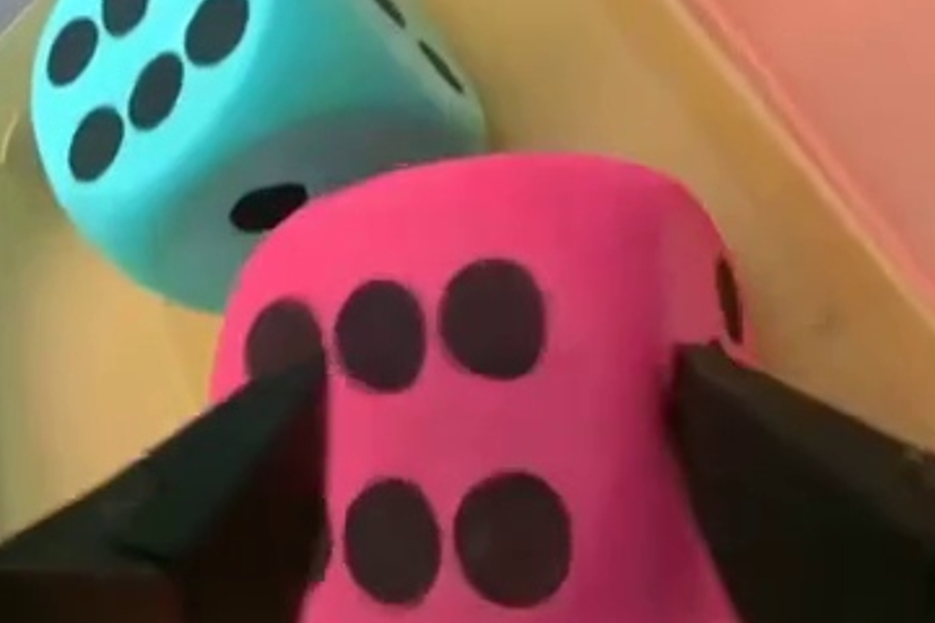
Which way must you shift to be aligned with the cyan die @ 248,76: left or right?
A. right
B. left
B
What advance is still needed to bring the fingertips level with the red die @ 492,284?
9 mm
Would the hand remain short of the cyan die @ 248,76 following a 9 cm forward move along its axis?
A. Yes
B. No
B
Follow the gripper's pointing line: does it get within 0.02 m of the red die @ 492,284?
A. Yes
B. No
A
